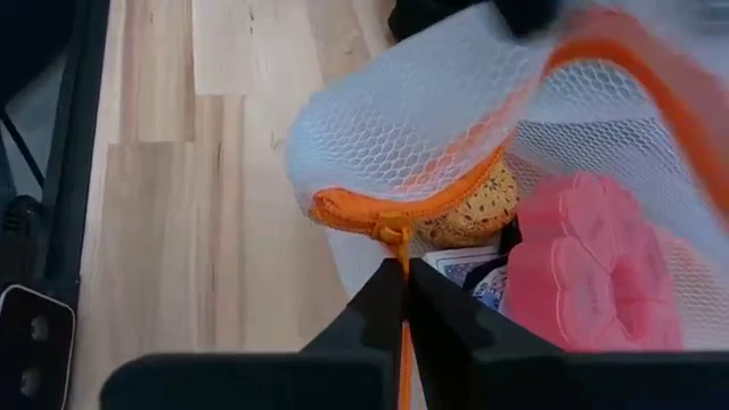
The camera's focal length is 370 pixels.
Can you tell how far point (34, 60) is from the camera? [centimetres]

Approx. 22 cm

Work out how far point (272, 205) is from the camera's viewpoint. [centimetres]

Approx. 21 cm

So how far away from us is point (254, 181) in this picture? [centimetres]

Approx. 22 cm

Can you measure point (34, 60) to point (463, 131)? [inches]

Approx. 11 in

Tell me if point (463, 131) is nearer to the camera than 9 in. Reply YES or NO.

YES

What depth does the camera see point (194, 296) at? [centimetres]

Approx. 18 cm

